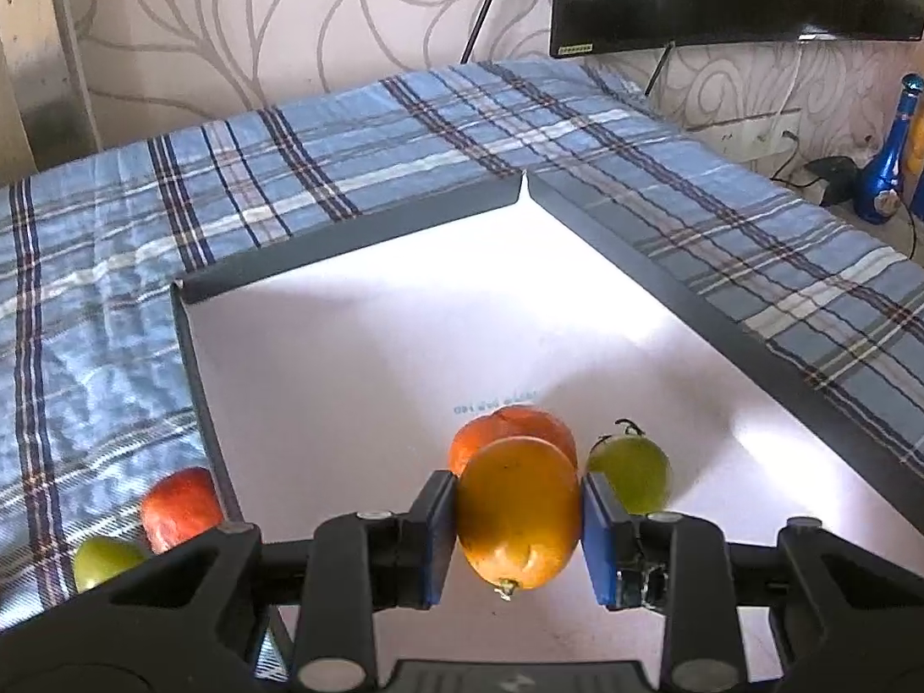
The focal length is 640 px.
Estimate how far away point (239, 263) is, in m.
0.25
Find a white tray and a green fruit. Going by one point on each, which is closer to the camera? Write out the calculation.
White tray: pixel (351, 350), depth ≈ 25.7 cm
Green fruit: pixel (629, 470), depth ≈ 18.6 cm
Depths: 18.6 < 25.7
Closer to the camera: green fruit
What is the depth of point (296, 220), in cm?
33.9
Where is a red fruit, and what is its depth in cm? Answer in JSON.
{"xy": [179, 506], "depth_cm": 17.2}
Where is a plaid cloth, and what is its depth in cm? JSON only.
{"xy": [56, 250], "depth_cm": 30.9}
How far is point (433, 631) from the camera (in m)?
0.17
